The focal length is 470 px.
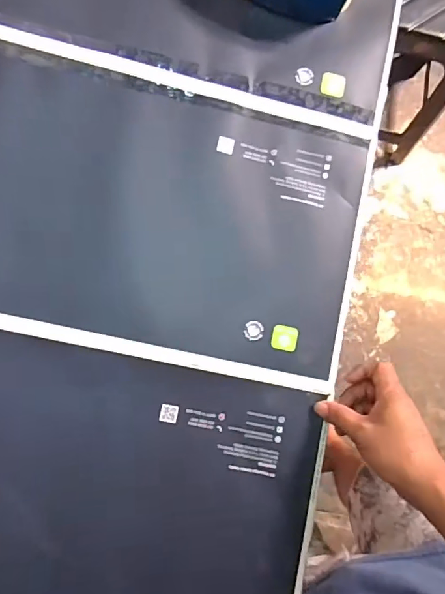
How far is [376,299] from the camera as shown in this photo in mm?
1308

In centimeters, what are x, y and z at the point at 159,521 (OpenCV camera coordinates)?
(-6.1, 22.1, 45.7)

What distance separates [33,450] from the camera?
452 millimetres

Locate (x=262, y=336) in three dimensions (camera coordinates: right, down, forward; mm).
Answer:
(42, 41, 481)

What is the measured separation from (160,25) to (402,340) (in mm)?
1062

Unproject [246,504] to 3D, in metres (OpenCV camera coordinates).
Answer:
(0.024, 0.207, 0.459)

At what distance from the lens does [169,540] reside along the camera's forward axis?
1.492 ft

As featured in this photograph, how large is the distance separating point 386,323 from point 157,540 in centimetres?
101.0

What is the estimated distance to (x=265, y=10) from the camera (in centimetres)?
53.3

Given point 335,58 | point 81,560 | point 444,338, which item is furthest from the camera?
point 444,338

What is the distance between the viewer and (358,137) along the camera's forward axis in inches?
20.03

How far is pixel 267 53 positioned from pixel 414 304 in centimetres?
99.2

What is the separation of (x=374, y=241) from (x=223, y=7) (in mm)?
932

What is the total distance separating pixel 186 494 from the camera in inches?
18.12

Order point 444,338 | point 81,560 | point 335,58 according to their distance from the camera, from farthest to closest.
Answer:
point 444,338
point 335,58
point 81,560

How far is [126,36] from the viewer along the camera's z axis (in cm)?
50.5

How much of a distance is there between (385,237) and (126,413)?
3.521 feet

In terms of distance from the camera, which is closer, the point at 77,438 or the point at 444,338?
the point at 77,438

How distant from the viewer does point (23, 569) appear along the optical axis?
1.421 feet

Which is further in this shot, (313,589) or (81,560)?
(313,589)

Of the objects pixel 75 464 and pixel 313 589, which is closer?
pixel 75 464

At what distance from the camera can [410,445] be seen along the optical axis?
15.90 inches

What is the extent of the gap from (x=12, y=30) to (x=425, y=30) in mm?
822
